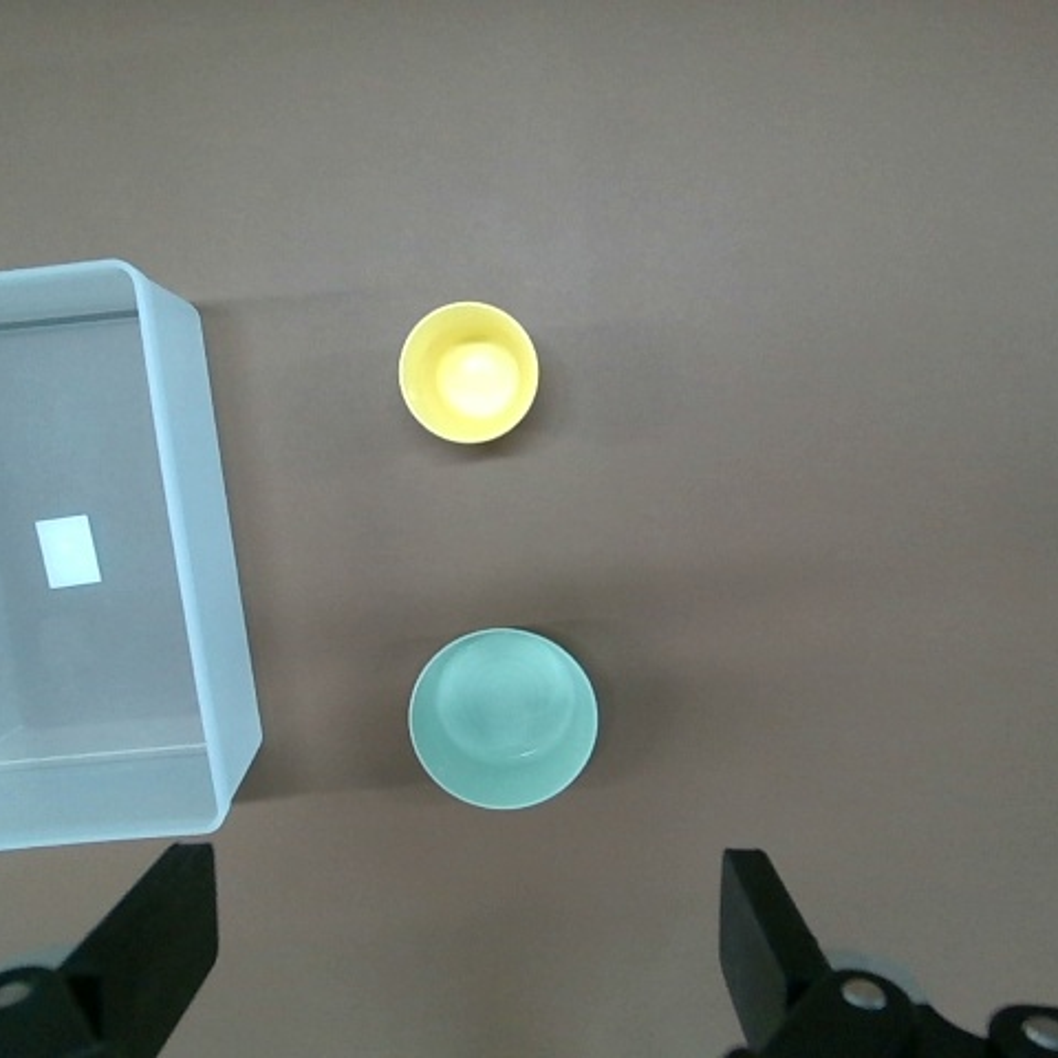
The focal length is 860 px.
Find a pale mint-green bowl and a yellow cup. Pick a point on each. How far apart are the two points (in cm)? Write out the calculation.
Pale mint-green bowl: pixel (503, 717), depth ≈ 58.4 cm
Yellow cup: pixel (468, 364), depth ≈ 54.5 cm
Difference in the image plane ≈ 23.4 cm
Depth difference = 58.4 - 54.5 = 3.9 cm
Straight-line distance = sqrt(difference in the image plane^2 + depth difference^2) = sqrt(23.4^2 + 3.9^2) = 23.7 cm
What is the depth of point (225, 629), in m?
0.533
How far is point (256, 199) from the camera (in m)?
0.532
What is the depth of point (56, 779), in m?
0.565
